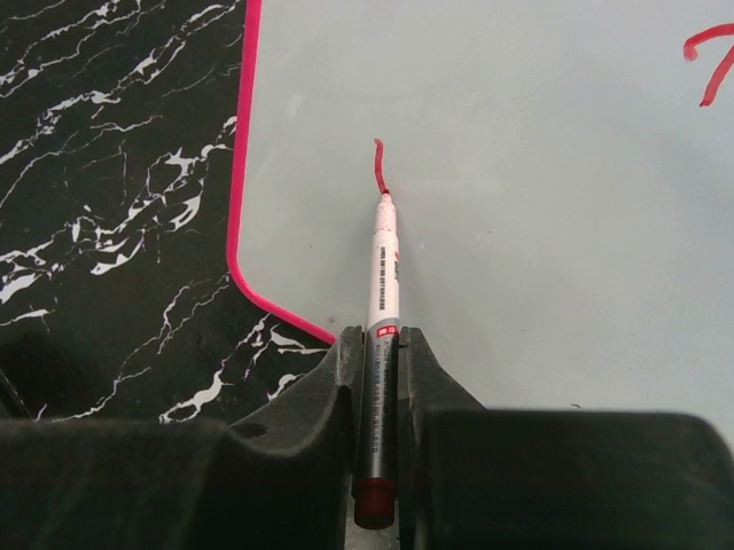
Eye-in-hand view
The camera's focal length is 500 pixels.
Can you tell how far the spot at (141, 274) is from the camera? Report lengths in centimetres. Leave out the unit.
31.0
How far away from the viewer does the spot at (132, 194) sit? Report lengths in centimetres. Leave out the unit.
33.0
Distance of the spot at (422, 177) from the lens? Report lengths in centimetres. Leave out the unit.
19.6
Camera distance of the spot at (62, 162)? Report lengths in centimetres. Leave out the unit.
34.3
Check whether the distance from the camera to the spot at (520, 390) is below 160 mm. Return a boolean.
false
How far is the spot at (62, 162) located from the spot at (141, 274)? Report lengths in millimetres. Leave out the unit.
104
